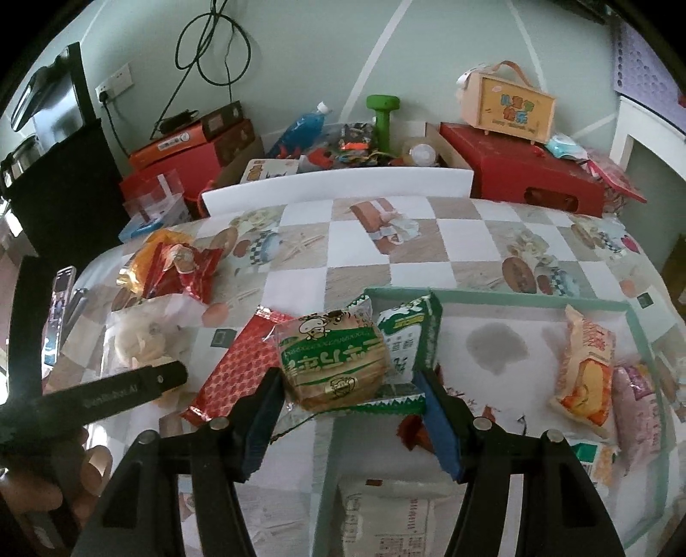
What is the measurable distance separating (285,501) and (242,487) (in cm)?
3.2

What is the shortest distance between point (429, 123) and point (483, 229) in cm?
41.2

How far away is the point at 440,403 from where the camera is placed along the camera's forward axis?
0.273 feet

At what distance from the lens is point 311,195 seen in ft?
1.121

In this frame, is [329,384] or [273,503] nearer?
[329,384]

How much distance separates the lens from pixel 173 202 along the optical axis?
424 mm

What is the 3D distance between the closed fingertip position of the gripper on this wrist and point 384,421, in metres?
0.059

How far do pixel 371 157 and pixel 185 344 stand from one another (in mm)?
454

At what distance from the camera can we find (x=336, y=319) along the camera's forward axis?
0.126 metres

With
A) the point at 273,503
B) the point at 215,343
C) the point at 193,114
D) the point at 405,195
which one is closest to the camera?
the point at 273,503

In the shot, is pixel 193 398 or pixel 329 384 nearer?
pixel 329 384

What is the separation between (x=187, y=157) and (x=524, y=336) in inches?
23.61

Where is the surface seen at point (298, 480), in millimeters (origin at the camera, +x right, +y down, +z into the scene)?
(-32, 117, 143)

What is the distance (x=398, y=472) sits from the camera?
139 millimetres

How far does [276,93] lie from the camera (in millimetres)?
454

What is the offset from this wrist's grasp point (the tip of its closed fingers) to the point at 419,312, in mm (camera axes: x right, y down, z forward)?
(45, -30, 35)

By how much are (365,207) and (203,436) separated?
0.967 feet

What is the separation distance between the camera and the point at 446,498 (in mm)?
109

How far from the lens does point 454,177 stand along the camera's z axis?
316mm

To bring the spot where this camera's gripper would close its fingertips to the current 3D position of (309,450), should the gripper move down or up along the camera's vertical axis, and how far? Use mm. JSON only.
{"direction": "down", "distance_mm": 63}

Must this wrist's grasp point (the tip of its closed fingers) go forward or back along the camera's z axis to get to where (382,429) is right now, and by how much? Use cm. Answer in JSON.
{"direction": "forward", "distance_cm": 3.0}

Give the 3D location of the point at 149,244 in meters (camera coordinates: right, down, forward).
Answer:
(-0.242, -0.071, 0.250)

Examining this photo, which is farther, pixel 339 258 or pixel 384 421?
pixel 339 258

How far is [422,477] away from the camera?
0.135 m

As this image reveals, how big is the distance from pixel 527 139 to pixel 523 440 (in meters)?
0.670

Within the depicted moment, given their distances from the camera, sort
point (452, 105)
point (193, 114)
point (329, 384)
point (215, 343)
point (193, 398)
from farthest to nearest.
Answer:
point (452, 105), point (193, 114), point (215, 343), point (193, 398), point (329, 384)

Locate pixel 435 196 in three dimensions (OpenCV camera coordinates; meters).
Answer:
(0.123, -0.148, 0.333)
